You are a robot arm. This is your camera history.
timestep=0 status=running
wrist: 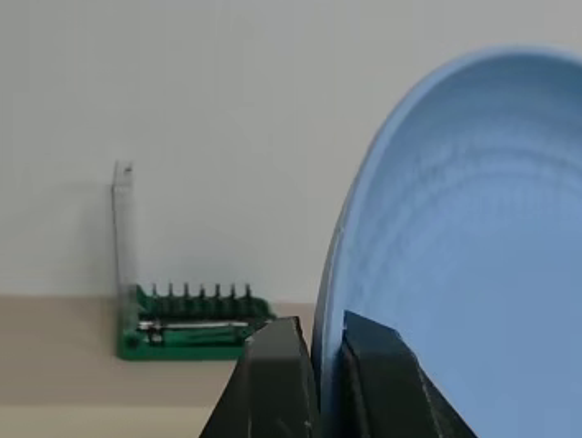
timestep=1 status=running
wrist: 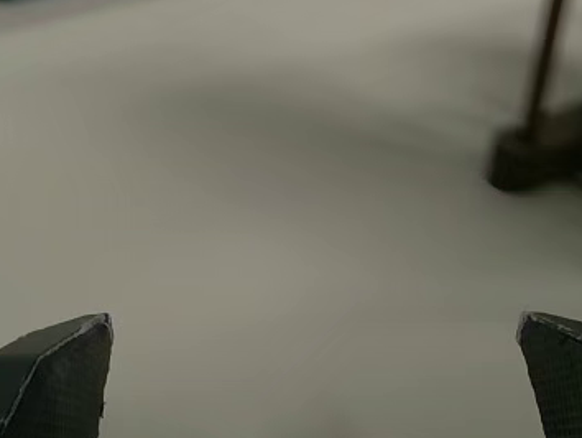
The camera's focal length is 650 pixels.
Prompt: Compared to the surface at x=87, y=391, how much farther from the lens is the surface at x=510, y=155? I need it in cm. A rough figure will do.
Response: 18 cm.

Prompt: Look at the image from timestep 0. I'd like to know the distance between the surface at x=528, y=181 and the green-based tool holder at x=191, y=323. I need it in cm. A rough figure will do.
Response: 47 cm.

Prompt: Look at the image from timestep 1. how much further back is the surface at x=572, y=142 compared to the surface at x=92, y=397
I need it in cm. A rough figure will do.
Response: 18 cm.

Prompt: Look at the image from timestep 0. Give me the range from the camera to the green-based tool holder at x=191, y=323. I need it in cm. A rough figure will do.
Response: 61 cm.

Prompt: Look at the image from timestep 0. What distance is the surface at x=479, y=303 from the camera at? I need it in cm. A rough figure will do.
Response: 15 cm.

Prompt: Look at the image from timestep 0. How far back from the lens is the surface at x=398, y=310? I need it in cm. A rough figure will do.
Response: 13 cm.

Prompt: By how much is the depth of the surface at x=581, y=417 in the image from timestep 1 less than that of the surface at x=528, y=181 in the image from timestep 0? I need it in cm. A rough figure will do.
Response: 9 cm.

